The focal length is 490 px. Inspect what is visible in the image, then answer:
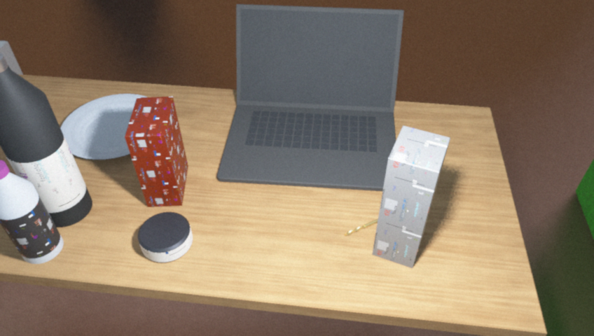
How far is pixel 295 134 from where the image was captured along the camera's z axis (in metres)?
1.01

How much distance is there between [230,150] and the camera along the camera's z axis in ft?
3.21

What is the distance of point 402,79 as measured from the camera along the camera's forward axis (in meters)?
2.27

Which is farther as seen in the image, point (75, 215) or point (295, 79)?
point (295, 79)

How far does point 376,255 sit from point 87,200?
1.680 feet

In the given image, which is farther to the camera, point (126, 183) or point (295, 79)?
point (295, 79)

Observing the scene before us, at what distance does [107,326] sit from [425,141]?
1.13 meters

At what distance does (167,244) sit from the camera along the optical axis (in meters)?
0.79

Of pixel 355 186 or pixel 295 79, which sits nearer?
pixel 355 186

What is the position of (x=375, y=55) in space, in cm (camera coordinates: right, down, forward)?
(16.5, -23.5, 102.9)

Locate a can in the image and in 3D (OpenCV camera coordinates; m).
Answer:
(165, 236), at (-0.212, 0.112, 0.796)

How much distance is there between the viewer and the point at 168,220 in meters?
0.82

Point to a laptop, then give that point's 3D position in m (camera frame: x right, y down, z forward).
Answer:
[314, 96], at (0.037, -0.154, 1.066)

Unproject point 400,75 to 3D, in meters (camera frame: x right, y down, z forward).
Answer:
(0.483, -0.434, 2.299)

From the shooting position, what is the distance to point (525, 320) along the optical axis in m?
0.72

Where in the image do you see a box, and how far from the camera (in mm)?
(408, 194), 686 mm

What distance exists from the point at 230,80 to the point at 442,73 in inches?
38.96

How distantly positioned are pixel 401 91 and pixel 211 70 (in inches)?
35.10

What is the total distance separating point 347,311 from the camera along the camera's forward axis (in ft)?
2.43

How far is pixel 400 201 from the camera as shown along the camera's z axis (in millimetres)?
703
